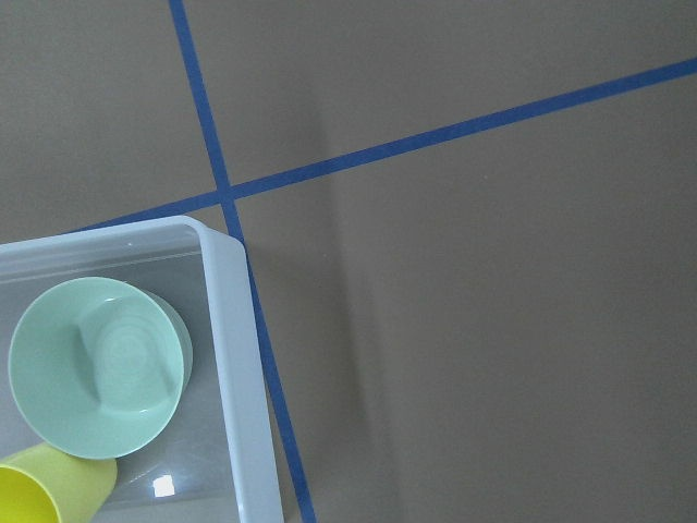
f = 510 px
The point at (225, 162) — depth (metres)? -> Around 0.365 metres.
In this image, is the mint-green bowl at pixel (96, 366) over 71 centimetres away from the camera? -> No
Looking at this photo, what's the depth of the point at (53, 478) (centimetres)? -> About 30.1 centimetres.
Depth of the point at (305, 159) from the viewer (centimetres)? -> About 36.1 centimetres.
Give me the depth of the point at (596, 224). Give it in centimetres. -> 34.9 centimetres or so.
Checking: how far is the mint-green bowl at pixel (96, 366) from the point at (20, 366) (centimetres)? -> About 5.0 centimetres apart.
